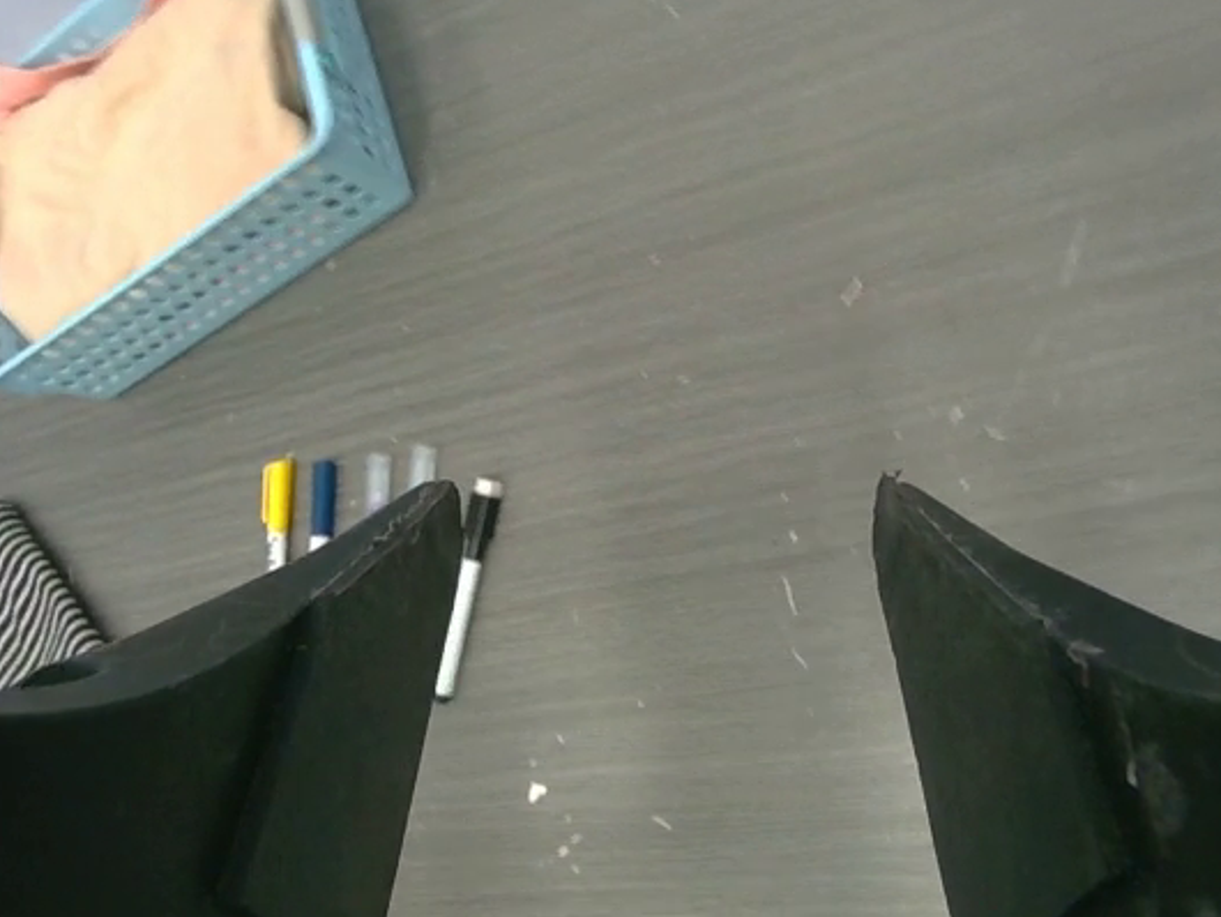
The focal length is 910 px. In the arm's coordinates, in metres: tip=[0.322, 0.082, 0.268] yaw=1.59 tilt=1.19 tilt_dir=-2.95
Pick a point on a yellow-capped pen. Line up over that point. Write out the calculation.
Yellow-capped pen: at (277, 503)
Spot straight below the gripper: (902, 587)
Gap right in the picture ≈ -0.340 m
Gap up in the picture ≈ 0.054 m
Picture right, in the arm's axes = (cos(yaw), sin(yaw)) = (cos(1.59), sin(1.59)) = (-0.019, 1.000)
Picture up, in the arm's axes = (-sin(yaw), cos(yaw)) = (-1.000, -0.019)
Move = gap right × picture right + gap up × picture up = -0.340 × (-0.019, 1.000) + 0.054 × (-1.000, -0.019) = (-0.048, -0.341) m
Goal = tip + move = (0.322, 0.082) + (-0.048, -0.341) = (0.274, -0.259) m
Distance to move = √((-0.048)² + (-0.341)²) = 0.344 m
Already lined up (within 0.02 m)? 0.344 ≥ 0.02, so no
